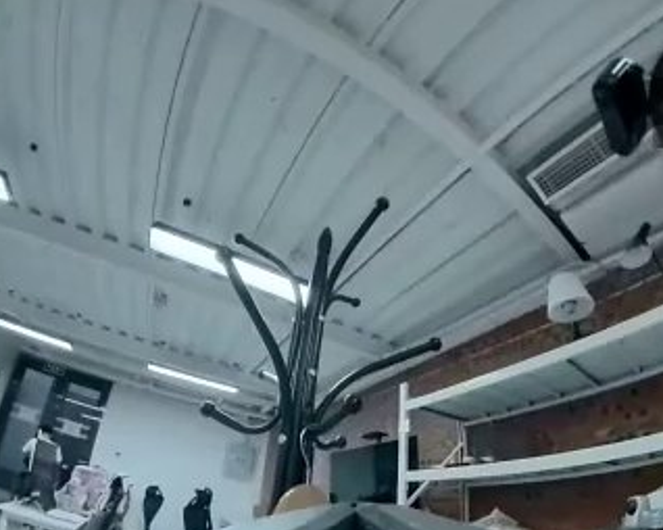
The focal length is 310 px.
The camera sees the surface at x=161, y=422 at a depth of 4.37m.
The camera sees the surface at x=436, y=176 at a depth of 1.80m.
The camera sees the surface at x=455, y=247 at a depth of 2.18m.
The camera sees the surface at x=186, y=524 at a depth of 2.12m.
